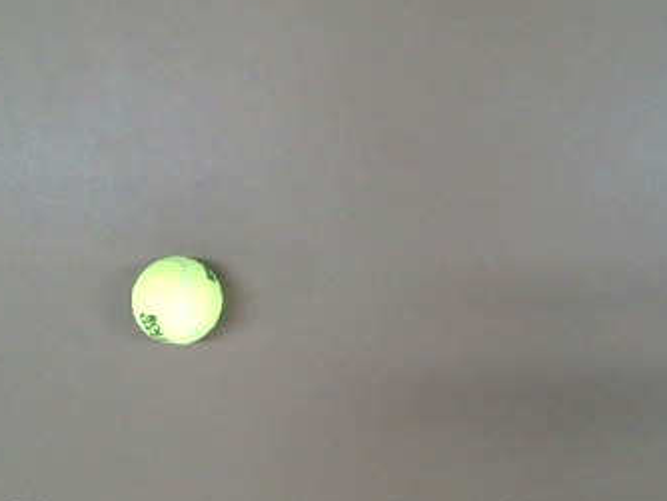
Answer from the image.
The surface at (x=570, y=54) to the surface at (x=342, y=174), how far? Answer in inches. Around 8.1 in.
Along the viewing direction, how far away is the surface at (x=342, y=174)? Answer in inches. Around 24.5 in.
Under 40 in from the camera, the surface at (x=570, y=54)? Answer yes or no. Yes.
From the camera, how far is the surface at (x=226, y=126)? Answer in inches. Around 24.4 in.
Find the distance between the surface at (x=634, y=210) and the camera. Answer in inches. Around 24.7 in.
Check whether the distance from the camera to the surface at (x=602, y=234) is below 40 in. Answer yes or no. Yes.
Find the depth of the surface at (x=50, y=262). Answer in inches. Around 24.5 in.
